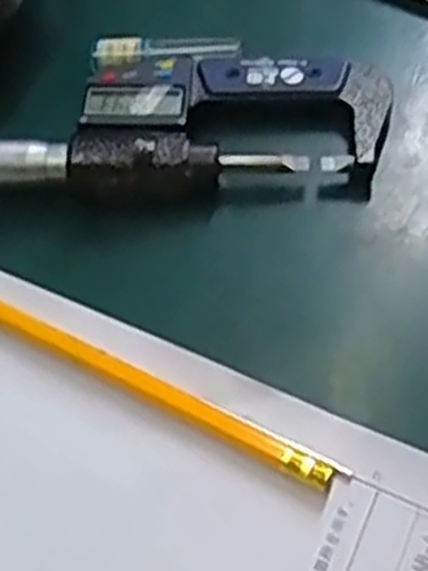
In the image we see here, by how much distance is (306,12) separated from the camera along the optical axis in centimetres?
37.0

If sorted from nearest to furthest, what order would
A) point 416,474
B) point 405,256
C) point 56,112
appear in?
point 416,474, point 405,256, point 56,112

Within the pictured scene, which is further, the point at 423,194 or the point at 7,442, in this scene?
the point at 423,194

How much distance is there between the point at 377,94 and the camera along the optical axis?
0.329m

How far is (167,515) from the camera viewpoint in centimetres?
27.5

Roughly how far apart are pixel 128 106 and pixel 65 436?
0.115 m

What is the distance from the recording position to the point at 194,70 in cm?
33.7

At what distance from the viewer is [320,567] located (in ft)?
0.874

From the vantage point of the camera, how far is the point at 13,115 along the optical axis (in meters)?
0.394

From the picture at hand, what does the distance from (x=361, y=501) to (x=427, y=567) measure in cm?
2.4

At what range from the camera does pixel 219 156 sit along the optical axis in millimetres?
318

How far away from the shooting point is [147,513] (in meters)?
0.276

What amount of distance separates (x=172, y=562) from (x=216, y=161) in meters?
0.127

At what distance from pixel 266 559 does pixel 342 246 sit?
0.348 feet

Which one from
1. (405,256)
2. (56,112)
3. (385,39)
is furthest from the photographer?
(56,112)

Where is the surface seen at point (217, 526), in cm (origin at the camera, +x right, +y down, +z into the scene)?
(0.1, 6.6, 27.3)

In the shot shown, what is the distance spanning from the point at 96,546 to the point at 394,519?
83 millimetres

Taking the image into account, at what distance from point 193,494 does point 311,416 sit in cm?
4.1

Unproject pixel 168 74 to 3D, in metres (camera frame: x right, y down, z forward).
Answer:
(-0.016, -0.076, 0.332)

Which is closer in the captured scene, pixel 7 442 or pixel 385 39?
pixel 7 442

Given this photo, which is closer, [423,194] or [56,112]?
[423,194]

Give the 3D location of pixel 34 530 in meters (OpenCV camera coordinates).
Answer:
(-0.051, 0.068, 0.278)

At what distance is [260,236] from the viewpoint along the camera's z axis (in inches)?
12.75
